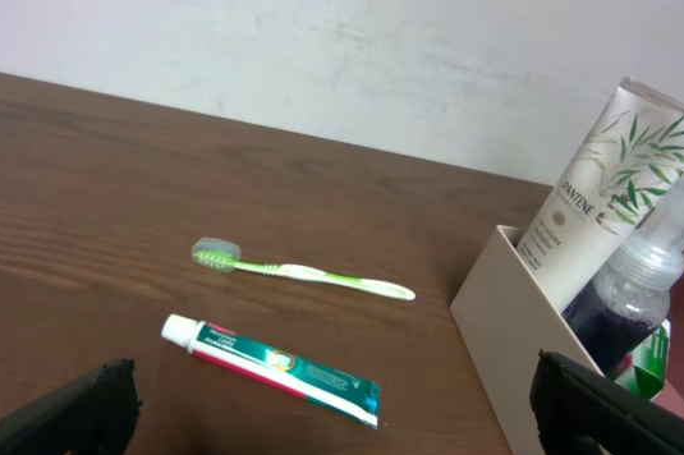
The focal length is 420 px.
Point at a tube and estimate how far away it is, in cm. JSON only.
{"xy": [651, 133], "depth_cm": 22.0}
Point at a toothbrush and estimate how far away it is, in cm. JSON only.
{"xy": [216, 253], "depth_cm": 33.2}
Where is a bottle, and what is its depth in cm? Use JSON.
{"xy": [614, 313], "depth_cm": 25.9}
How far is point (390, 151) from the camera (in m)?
0.622
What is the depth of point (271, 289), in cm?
33.3
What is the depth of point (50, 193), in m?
0.363
